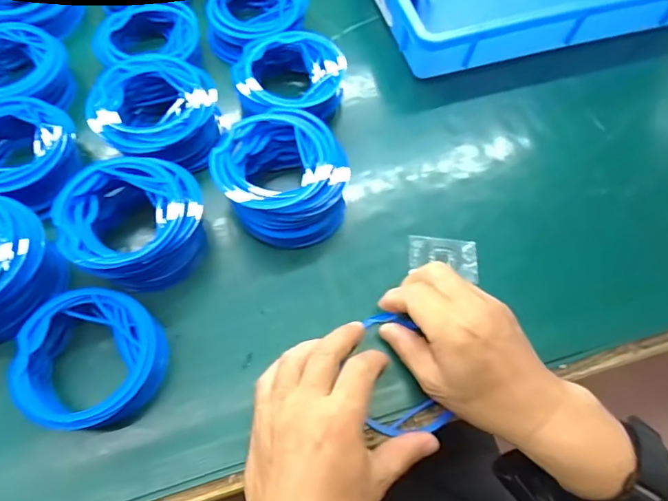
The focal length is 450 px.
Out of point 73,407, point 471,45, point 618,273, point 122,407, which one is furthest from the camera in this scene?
point 471,45

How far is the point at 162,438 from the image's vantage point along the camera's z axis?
31.7 cm

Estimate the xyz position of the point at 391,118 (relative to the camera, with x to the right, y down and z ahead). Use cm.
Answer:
(6.2, -14.3, 48.9)

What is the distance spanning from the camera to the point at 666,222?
17.06 inches

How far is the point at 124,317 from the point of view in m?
0.327

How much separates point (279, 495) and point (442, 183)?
0.300 m

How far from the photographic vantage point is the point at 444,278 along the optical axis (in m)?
0.330

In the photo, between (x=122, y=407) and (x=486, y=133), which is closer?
(x=122, y=407)

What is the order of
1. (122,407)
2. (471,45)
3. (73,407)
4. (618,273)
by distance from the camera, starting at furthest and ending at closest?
(471,45)
(618,273)
(73,407)
(122,407)

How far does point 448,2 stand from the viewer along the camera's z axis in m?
0.545

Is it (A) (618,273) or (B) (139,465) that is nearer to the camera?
(B) (139,465)

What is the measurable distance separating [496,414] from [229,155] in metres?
0.282

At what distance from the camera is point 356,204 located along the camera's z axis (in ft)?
1.373

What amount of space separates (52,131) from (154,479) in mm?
298

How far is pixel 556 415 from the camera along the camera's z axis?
29.2 centimetres

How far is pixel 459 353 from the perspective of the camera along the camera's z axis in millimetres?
297

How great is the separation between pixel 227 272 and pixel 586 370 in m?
0.303

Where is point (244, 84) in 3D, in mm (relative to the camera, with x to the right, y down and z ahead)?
(-84, -156, 414)

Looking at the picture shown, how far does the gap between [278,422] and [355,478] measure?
0.060m

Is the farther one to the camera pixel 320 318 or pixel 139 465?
pixel 320 318

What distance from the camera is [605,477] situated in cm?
28.1

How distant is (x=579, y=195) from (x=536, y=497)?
27.2cm

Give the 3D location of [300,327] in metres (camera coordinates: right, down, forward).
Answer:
(-0.028, 0.063, 0.365)
